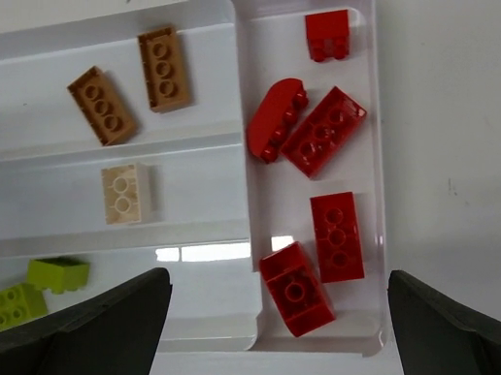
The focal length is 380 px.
Question: Where's the orange-brown brick at x=159, y=46 relative to the claw, left or right?
Answer: Compared with the jaws, the orange-brown brick at x=159, y=46 is off to the left.

Question: In the left-right direction, how far is the red lego at x=297, y=293 from the fingers?
Answer: The lateral move that lines the hand up with the red lego at x=297, y=293 is 9 millimeters right.

Question: distance gripper fingertips→the yellow-green lego at x=62, y=273?
Answer: The yellow-green lego at x=62, y=273 is located 229 millimeters from the end effector's fingertips.

